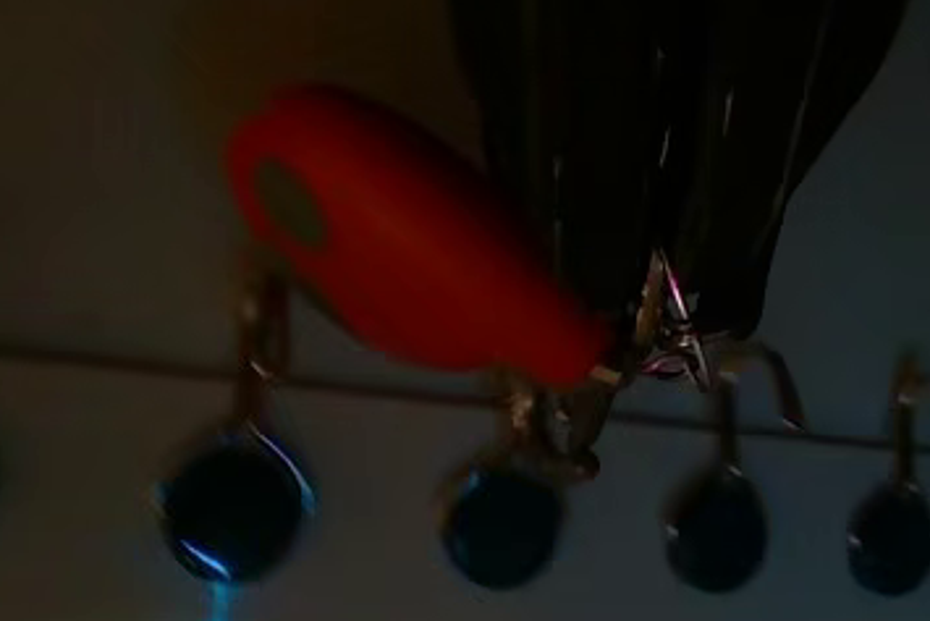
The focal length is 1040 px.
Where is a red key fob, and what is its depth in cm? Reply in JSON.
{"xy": [386, 224], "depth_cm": 9.2}
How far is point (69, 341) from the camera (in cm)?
12.5
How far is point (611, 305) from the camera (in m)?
0.09
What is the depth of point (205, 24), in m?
0.12
